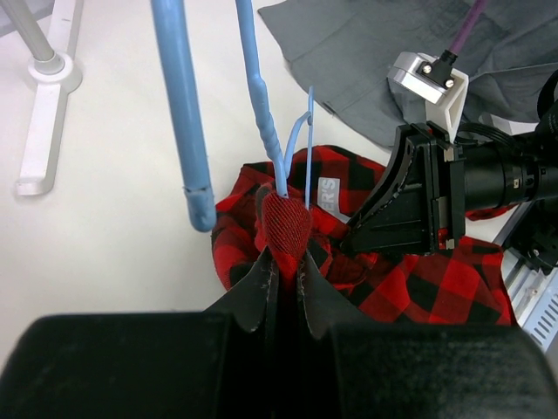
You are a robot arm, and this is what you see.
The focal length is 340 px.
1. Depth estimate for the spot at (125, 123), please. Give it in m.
0.47 m
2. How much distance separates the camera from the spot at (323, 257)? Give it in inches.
6 in
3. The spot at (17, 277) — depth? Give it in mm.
381 mm
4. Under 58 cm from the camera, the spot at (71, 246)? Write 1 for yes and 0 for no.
1
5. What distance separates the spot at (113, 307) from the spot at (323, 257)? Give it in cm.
32 cm
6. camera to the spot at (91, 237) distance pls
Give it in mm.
409 mm
